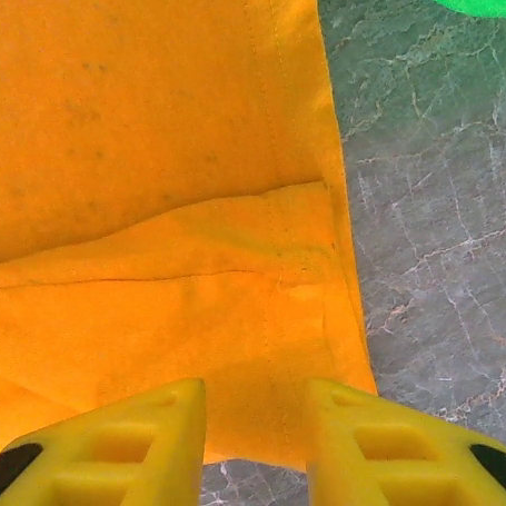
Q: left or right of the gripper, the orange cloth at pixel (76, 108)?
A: left
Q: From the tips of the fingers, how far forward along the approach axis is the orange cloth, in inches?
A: 2.4 in
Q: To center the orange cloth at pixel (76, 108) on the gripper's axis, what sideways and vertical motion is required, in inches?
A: left 2.1 in; up 2.0 in
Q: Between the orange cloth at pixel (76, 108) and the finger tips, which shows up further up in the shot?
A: the orange cloth at pixel (76, 108)
